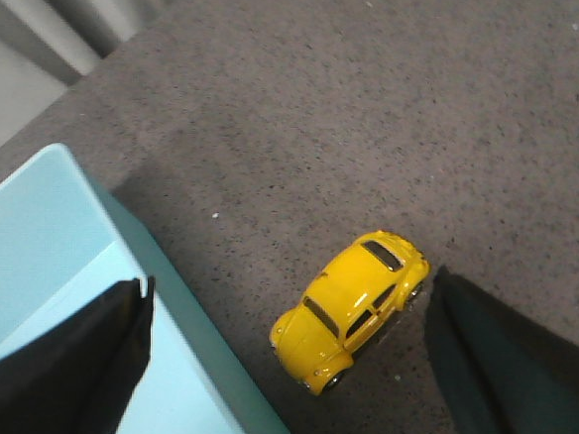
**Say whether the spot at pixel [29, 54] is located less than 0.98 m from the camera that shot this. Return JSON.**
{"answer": true}

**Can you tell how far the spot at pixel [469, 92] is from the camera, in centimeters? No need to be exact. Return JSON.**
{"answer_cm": 35}

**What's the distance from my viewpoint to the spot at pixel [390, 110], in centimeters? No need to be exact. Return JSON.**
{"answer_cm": 36}

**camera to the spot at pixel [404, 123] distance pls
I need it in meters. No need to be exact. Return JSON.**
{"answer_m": 0.36}

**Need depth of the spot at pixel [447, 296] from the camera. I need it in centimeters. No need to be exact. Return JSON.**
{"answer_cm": 10}

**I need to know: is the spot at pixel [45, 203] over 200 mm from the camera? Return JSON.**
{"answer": true}

